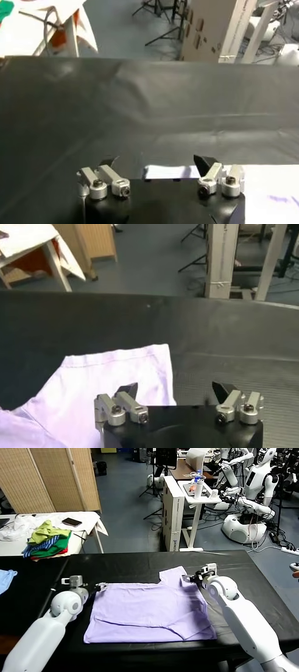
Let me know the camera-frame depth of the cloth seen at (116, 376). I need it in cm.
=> 26.8cm
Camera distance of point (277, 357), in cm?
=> 25.4cm
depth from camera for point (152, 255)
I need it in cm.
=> 260.1cm
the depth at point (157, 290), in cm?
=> 195.8cm
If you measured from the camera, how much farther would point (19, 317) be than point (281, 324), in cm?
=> 10.7cm
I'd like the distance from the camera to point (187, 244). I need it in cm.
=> 276.2cm
